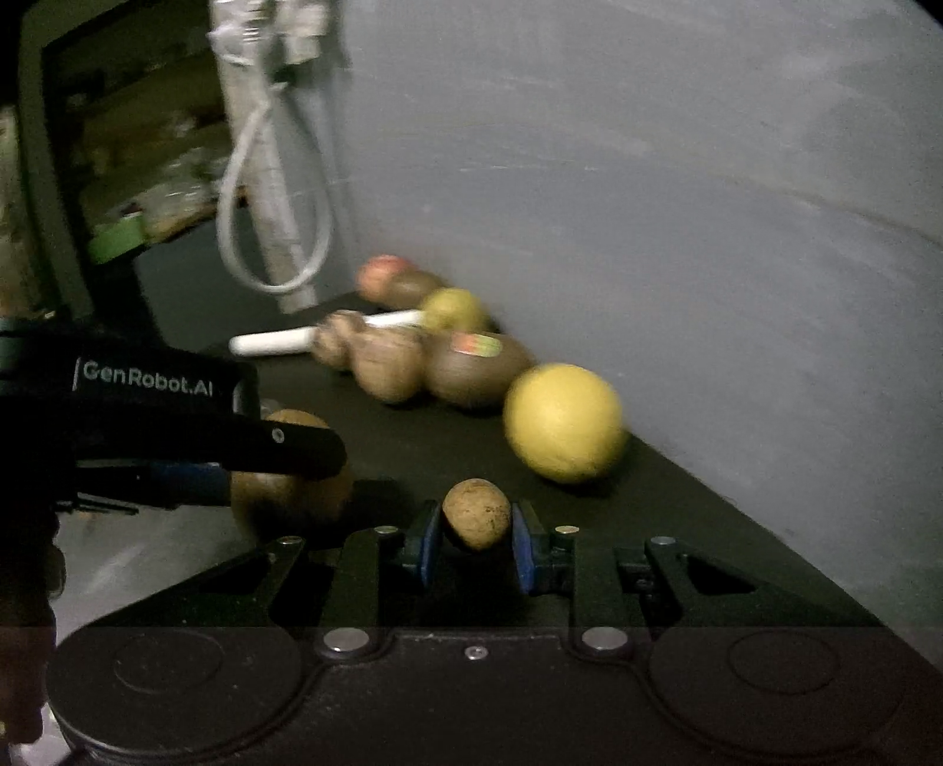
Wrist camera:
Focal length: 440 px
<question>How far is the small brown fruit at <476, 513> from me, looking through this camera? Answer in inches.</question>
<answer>5.5 in.</answer>
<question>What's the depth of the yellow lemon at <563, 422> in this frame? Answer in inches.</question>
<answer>7.5 in.</answer>
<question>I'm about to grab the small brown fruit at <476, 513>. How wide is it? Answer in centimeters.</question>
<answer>2.1 cm.</answer>
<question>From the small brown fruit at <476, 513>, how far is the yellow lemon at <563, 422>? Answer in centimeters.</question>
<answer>7.0 cm.</answer>
